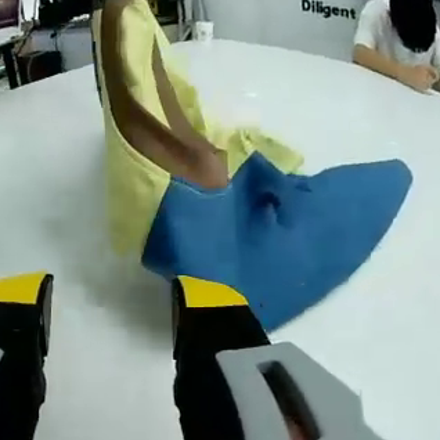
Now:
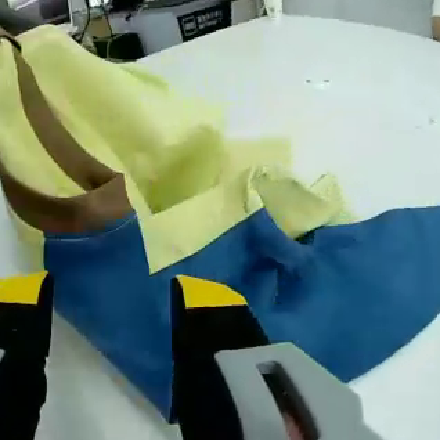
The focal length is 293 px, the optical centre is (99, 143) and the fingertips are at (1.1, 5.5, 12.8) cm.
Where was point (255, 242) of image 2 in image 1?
[256, 180]
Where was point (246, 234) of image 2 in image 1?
[249, 173]
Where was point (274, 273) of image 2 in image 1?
[270, 207]
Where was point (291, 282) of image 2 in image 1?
[282, 213]
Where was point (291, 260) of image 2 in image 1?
[283, 192]
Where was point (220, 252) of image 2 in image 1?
[230, 191]
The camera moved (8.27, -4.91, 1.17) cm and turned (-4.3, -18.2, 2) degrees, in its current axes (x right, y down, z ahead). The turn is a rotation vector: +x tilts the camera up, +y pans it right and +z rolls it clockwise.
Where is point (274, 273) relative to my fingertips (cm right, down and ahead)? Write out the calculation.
In image 1: (270, 207)
Lens distortion: noticeable, but triangulation still works here
Without the rotation = (270, 207) rotated by (4.3, 18.2, -2) degrees = (428, 190)
Parallax in x = 428 − 274 = 154 px
Pixels from centre = 428 − 99 = 329 px
Depth = (focal length × move right − pixels from centre × move ahead) / parallax = (293 × 8.27 − 329 × 1.17) / 154 = (2423.11 − 384.93) / 154 = 2038.18 / 154 = 13.2 cm
Right of the camera ≈ 9.9 cm
Down from the camera ≈ 7.3 cm
Offset = (right, down, depth) − fingertips = (9.9, 7.3, 13.2) − (1.1, 5.5, 12.8) = (8.8, 1.8, 0.4) cm
Between the fingers? no
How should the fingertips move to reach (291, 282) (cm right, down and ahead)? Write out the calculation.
In image 1: (282, 213)
Lens distortion: noticeable, but triangulation still works here
Without the rotation = (282, 213) rotated by (4.3, 18.2, -2) degrees = (448, 198)
Parallax in x = 448 − 291 = 157 px
Pixels from centre = 448 − 99 = 349 px
Depth = (focal length × move right − pixels from centre × move ahead) / parallax = (293 × 8.27 − 349 × 1.17) / 157 = (2423.11 − 408.33) / 157 = 2014.78 / 157 = 12.8 cm
Right of the camera ≈ 11.1 cm
Down from the camera ≈ 8.0 cm
Offset = (right, down, depth) − fingertips = (11.1, 8.0, 12.8) − (1.1, 5.5, 12.8) = (10.0, 2.5, 0.0) cm
Between the fingers? no
